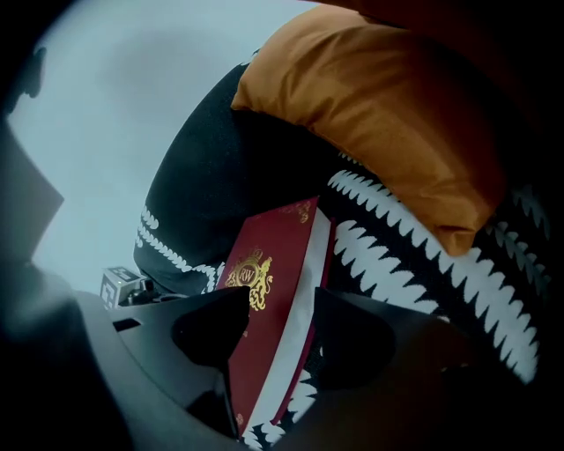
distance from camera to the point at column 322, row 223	14.7cm
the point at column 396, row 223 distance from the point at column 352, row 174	11.6cm
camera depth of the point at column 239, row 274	14.7cm
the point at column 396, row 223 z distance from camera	11.1cm
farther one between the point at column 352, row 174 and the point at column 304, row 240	the point at column 352, row 174
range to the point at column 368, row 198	15.1cm
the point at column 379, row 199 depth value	13.8cm
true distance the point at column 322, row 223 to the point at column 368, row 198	7.2cm
